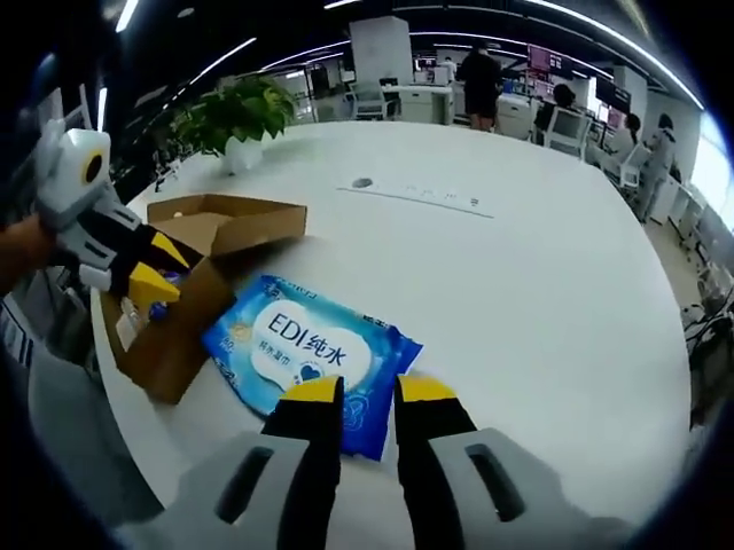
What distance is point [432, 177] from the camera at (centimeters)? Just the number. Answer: 44.8
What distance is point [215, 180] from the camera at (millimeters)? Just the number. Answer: 654
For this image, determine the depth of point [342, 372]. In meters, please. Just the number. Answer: 0.170
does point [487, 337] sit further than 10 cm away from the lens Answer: Yes
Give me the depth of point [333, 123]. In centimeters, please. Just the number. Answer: 94.7
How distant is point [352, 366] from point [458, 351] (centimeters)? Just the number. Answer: 10.1
